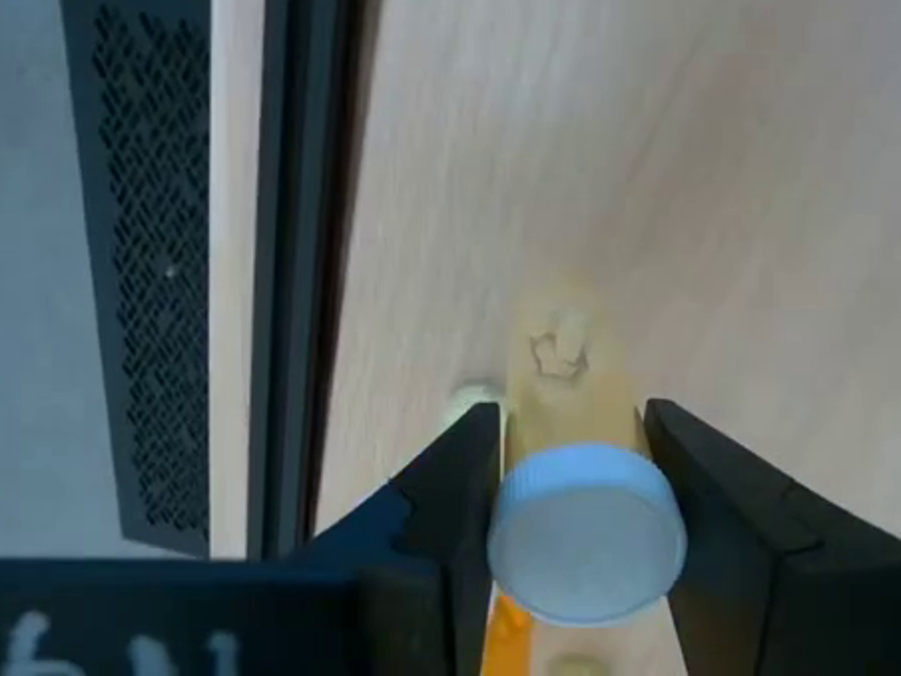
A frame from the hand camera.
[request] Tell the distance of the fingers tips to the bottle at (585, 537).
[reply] My estimate: 0.033 m.
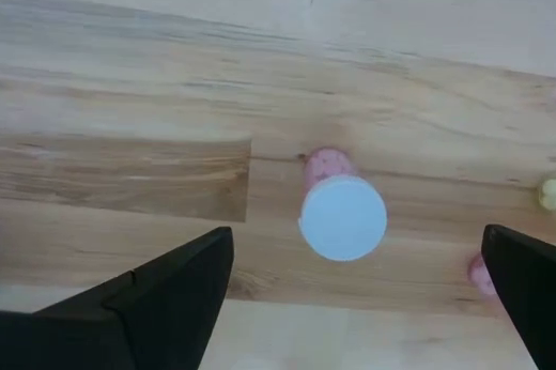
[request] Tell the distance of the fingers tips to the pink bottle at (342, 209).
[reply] My estimate: 0.014 m.
